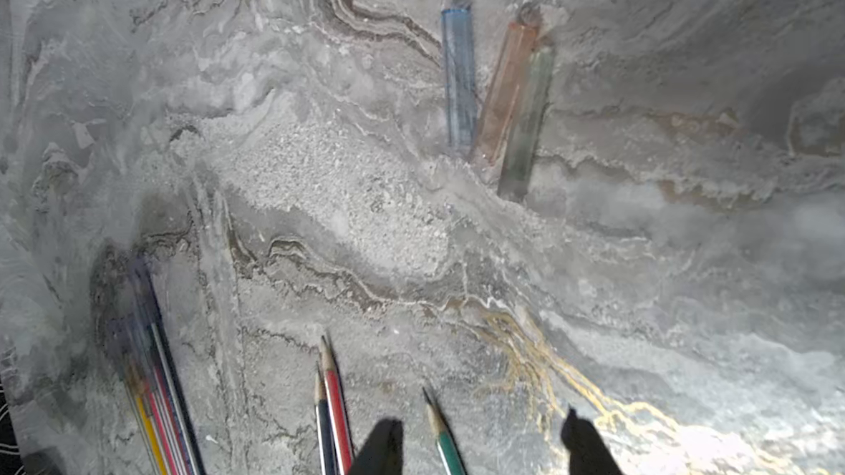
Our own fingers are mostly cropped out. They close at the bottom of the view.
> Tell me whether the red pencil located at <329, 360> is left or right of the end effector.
left
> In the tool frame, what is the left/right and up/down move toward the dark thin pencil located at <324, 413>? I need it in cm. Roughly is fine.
9 left, then 12 down
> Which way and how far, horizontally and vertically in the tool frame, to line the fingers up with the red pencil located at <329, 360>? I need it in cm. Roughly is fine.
8 left, then 9 down
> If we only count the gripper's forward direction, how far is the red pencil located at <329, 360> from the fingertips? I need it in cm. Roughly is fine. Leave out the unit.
11
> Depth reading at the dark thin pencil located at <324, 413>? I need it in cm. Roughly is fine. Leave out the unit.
24
